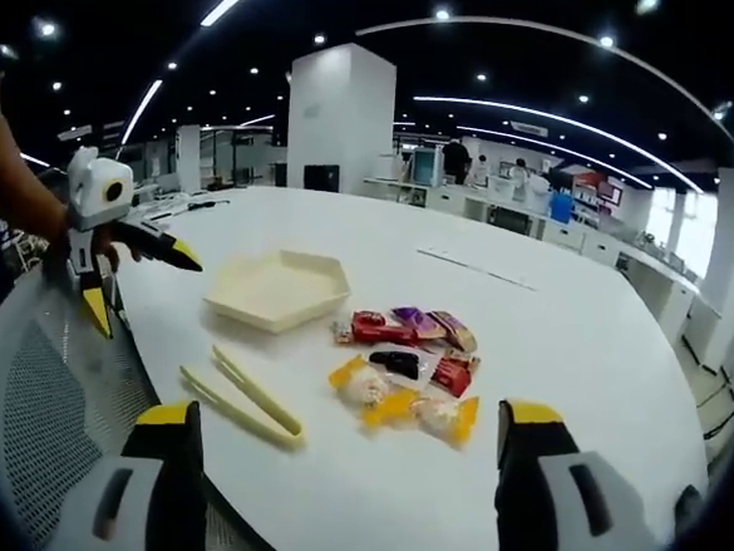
1. Distance of the white table at (556,348) from the lens?
30.5 cm
2. The white pillar at (340,116) and the cream hexagonal tray at (279,289): which of them is farther from the lens?
the white pillar
3. 3 cm — is the point at (195,427) closer than that to the camera?
no
4. How far does the point at (191,117) lie from the point of view of this shot?
428.5 cm
